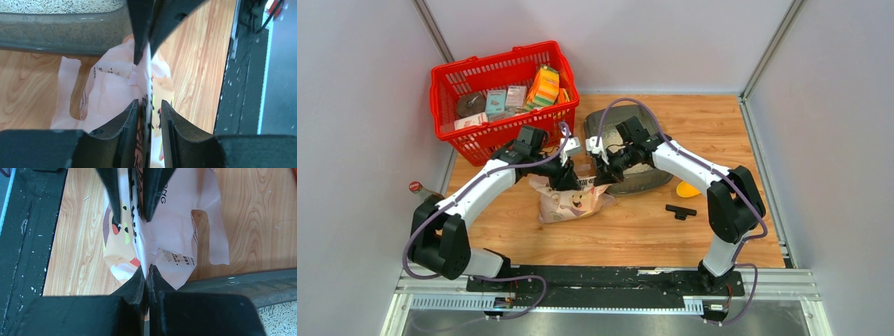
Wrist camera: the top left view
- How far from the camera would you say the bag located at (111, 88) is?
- 17.4 cm.
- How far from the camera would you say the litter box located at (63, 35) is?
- 18.7 cm.
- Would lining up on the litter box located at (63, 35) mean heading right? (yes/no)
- No.
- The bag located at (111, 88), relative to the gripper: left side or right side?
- Left.
